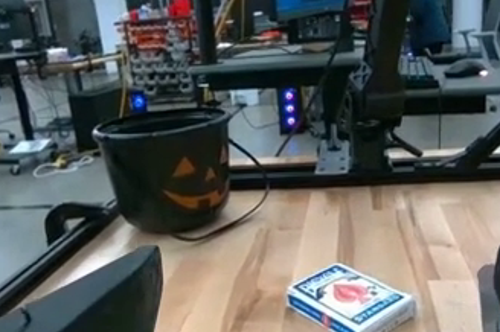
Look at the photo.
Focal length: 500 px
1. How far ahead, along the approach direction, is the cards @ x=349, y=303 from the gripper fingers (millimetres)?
Approximately 256 mm
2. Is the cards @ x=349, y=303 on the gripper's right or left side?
Right
